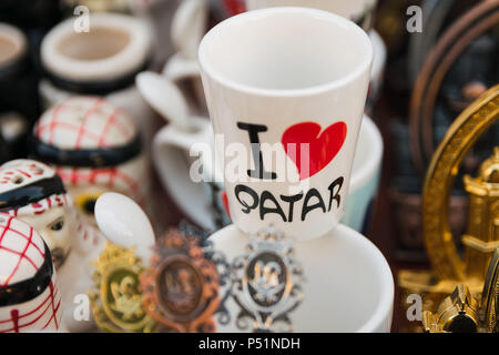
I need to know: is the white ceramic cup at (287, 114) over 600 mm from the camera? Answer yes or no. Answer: No
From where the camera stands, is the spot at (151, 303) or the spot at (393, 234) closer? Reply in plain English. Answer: When the spot at (151, 303) and the spot at (393, 234) are compared by distance to the camera, the closer is the spot at (151, 303).
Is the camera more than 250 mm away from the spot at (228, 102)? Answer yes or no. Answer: Yes
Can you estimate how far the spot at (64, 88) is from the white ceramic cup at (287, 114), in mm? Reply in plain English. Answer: The white ceramic cup at (287, 114) and the spot at (64, 88) sit about 205 mm from each other.
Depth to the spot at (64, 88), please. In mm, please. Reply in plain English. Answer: Along the camera's viewing axis, the spot at (64, 88) is 533 mm out.
